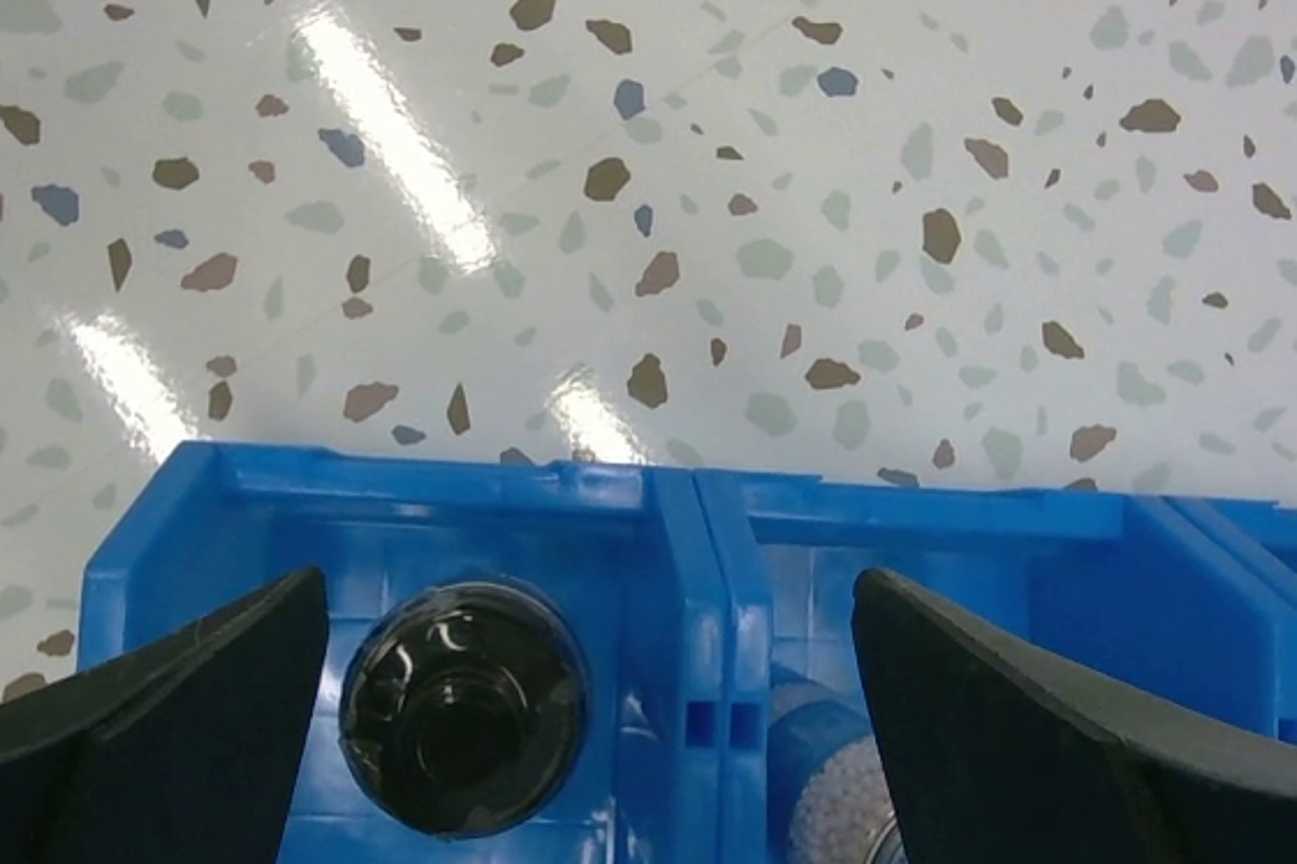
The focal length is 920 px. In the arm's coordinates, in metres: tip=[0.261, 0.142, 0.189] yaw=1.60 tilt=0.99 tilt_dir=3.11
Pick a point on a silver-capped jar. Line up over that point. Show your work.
Silver-capped jar: pixel (839, 828)
Spot straight below the gripper: (550, 588)
Gap right in the picture ≈ 0.063 m
Gap up in the picture ≈ -0.055 m
Picture right, in the arm's axes = (cos(yaw), sin(yaw)) = (cos(1.60), sin(1.60)) = (-0.029, 1.000)
Picture up, in the arm's axes = (-sin(yaw), cos(yaw)) = (-1.000, -0.029)
Move = gap right × picture right + gap up × picture up = 0.063 × (-0.029, 1.000) + (-0.055) × (-1.000, -0.029) = (0.053, 0.065) m
Target = tip + move = (0.261, 0.142) + (0.053, 0.065) = (0.314, 0.207) m
Distance to move = √(0.053² + 0.065²) = 0.084 m
Already lined up (within 0.02 m)? 0.084 ≥ 0.02, so no
